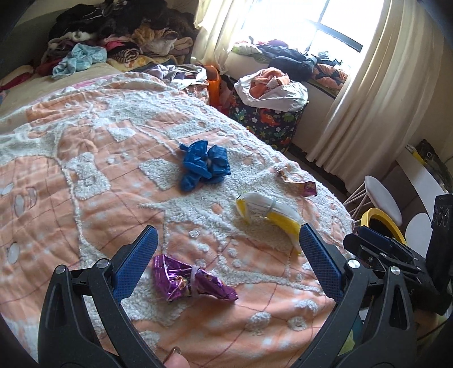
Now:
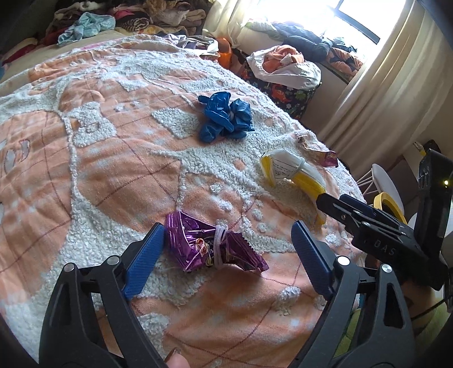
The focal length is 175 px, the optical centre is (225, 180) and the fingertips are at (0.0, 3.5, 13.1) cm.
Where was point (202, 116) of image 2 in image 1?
[182, 167]
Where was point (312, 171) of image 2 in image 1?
[284, 209]
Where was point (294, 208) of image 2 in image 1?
[269, 243]
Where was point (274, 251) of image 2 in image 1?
[248, 282]
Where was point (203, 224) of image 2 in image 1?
[183, 265]
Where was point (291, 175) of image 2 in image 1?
[264, 214]
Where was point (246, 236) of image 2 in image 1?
[222, 271]
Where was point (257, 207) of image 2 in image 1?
[232, 246]
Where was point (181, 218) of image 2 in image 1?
[165, 260]
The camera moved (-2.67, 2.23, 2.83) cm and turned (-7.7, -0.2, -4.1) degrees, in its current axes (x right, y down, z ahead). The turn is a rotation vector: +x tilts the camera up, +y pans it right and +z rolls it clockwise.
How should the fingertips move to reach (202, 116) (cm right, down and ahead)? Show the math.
Same point in image 1: (182, 167)
Lens distortion: too large to triangulate
Depth ≈ 20.6 cm
Right of the camera ≈ -2.9 cm
Down from the camera ≈ -7.9 cm
From the fingertips = (right, down, depth) − fingertips = (-2.9, -7.9, 20.6) − (0.0, 3.5, 13.1) = (-2.9, -11.4, 7.5) cm
Between the fingers? no
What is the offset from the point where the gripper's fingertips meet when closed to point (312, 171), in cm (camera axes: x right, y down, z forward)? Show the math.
Same point in image 1: (284, 209)
Lens distortion: too large to triangulate
Depth ≈ 18.1 cm
Right of the camera ≈ 9.8 cm
Down from the camera ≈ -1.0 cm
From the fingertips = (right, down, depth) − fingertips = (9.8, -1.0, 18.1) − (0.0, 3.5, 13.1) = (9.8, -4.5, 5.0) cm
Between the fingers? no
